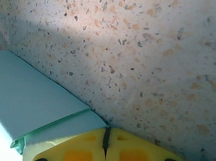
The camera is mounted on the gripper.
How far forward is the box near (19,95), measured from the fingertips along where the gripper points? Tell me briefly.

1.5 cm or so.

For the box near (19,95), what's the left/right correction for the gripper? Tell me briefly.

Just about 4.5 cm to the left.

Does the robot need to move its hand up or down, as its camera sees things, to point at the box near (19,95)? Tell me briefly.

Up, in its own frame.

